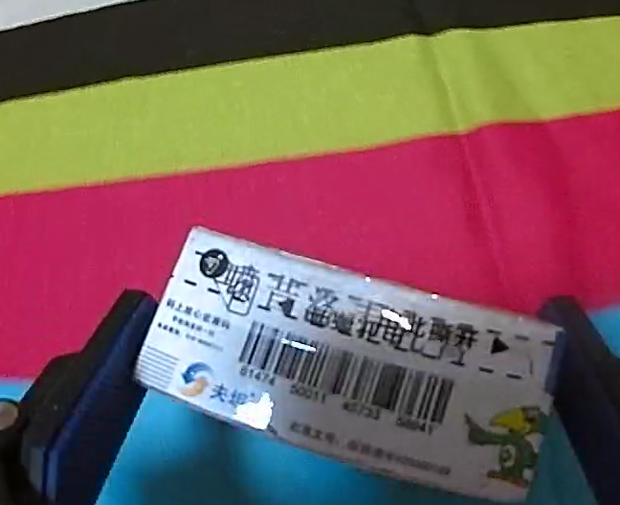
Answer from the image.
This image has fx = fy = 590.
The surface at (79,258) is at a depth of 18 cm.
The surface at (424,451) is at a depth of 9 cm.
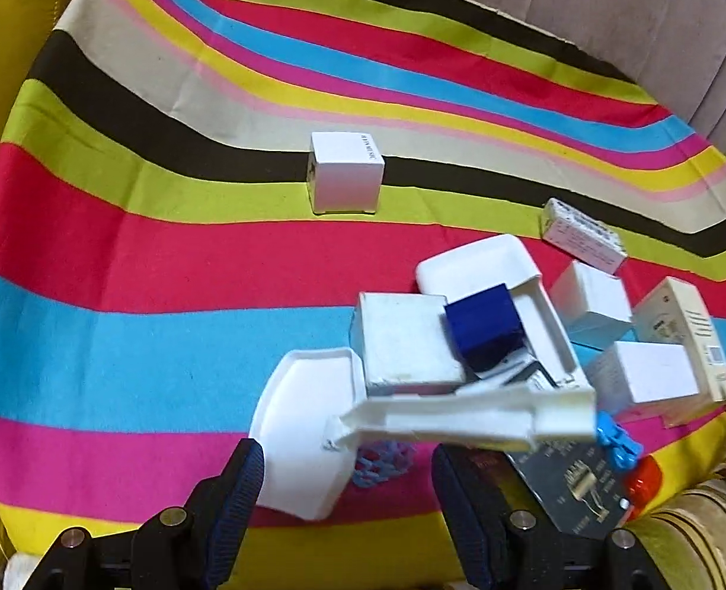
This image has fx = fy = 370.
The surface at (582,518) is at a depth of 10 cm.
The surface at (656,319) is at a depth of 20 cm.
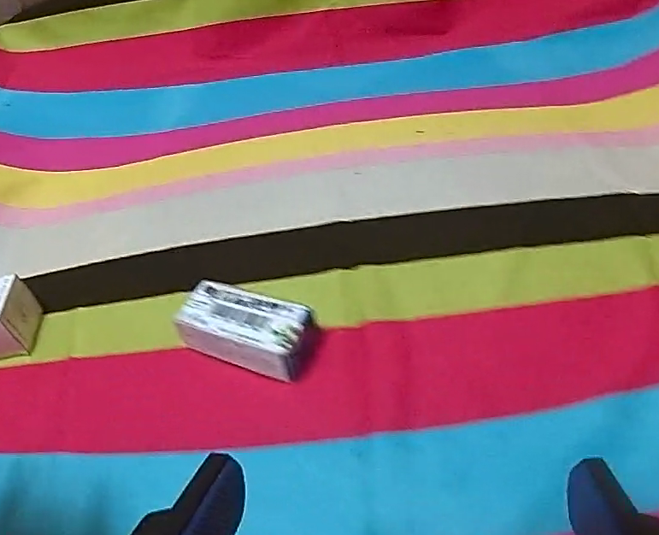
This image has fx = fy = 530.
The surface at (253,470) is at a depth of 24 cm.
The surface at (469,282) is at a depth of 29 cm.
